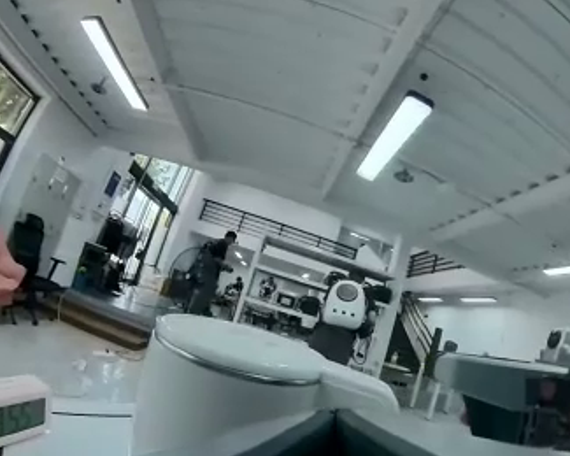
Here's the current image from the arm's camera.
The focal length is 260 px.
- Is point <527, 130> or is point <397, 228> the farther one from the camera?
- point <397, 228>
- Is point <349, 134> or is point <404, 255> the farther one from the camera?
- point <404, 255>
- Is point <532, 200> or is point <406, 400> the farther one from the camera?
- point <406, 400>
